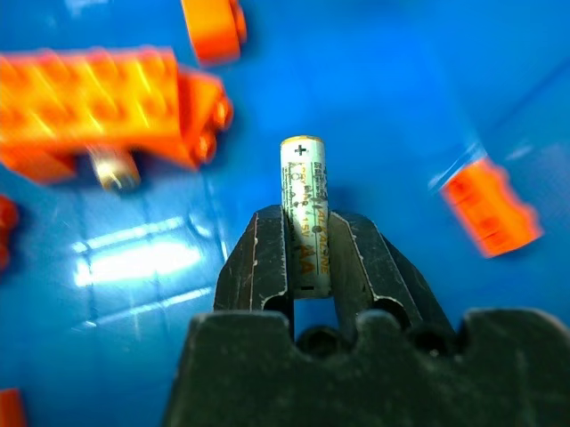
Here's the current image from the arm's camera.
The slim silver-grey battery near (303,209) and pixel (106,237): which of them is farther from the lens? pixel (106,237)
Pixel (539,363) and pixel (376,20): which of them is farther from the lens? pixel (376,20)
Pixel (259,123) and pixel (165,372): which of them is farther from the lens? pixel (259,123)
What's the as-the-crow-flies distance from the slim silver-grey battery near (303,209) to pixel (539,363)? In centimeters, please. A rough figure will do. 6 centimetres
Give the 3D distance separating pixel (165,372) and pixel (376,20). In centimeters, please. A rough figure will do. 17 centimetres
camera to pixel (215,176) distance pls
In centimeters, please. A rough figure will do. 14 centimetres
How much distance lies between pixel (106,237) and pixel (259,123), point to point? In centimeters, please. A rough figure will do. 7 centimetres
